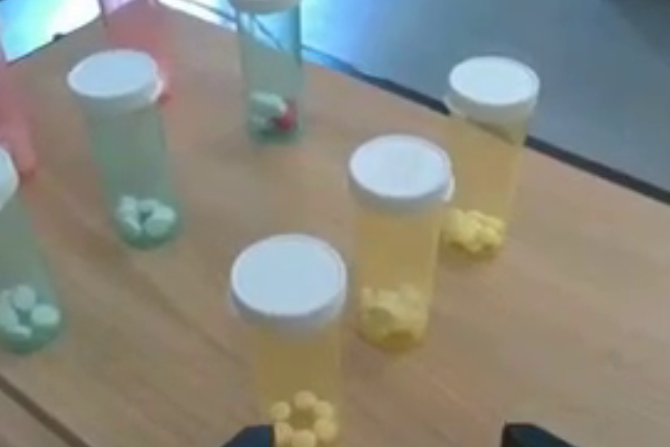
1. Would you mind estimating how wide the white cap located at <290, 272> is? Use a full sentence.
From the image, the width of the white cap located at <290, 272> is estimated at 25mm.
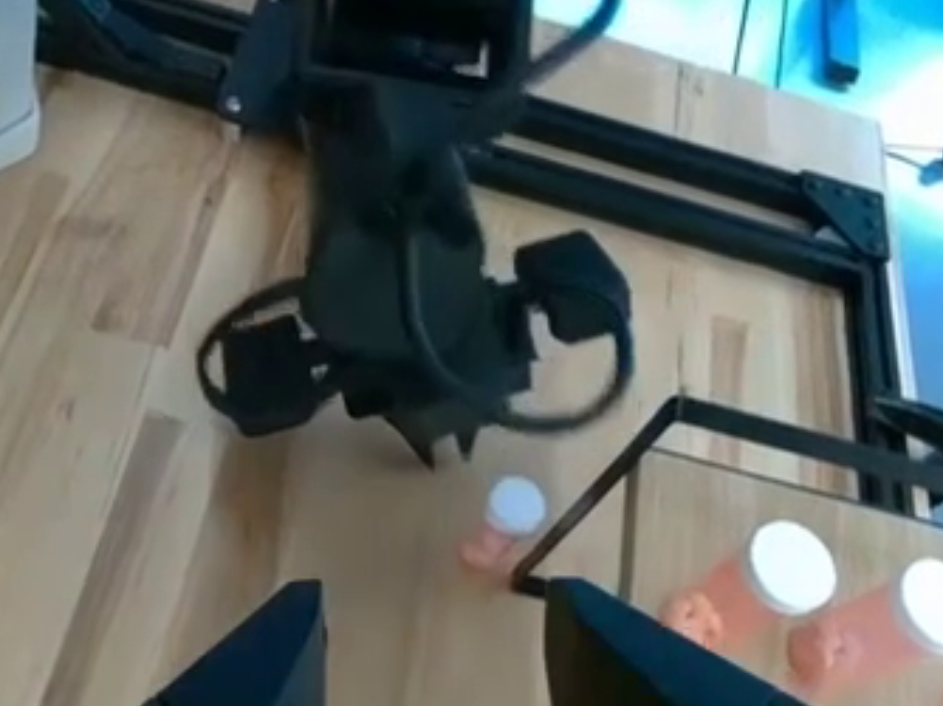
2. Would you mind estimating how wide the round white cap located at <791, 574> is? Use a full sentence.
From the image, the width of the round white cap located at <791, 574> is estimated at 28mm.
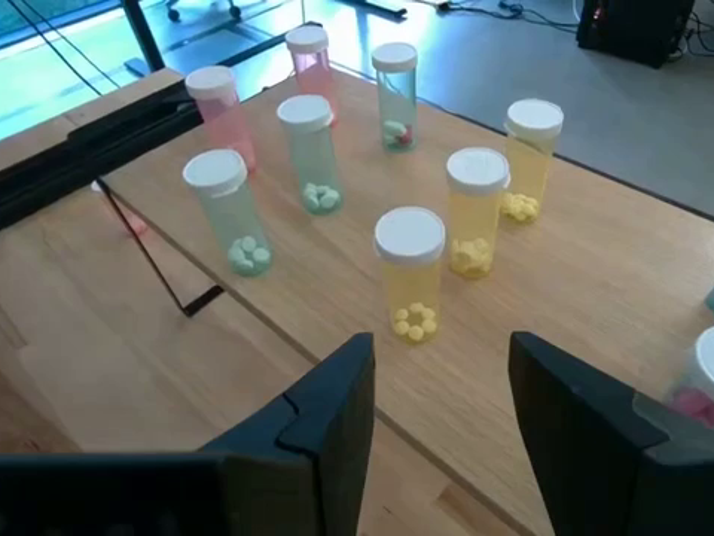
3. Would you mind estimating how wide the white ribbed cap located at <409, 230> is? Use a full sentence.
From the image, the width of the white ribbed cap located at <409, 230> is estimated at 26mm.
